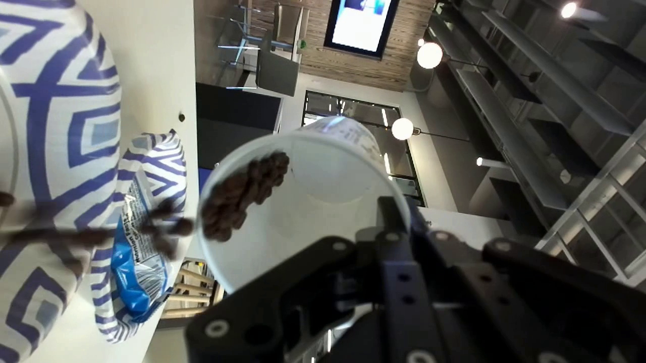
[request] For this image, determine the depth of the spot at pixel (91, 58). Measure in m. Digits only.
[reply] 0.154
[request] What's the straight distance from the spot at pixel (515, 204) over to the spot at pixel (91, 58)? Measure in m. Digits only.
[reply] 3.171
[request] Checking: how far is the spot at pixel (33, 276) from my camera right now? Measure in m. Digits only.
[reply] 0.162
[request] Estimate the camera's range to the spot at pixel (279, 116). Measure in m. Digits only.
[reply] 2.139
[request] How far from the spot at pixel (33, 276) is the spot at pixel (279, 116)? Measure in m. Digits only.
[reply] 2.027
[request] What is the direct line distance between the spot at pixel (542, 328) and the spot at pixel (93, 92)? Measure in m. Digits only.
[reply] 0.188
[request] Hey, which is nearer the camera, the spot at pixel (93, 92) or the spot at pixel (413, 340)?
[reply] spot at pixel (413, 340)
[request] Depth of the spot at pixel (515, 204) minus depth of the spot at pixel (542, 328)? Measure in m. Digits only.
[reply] 2.818
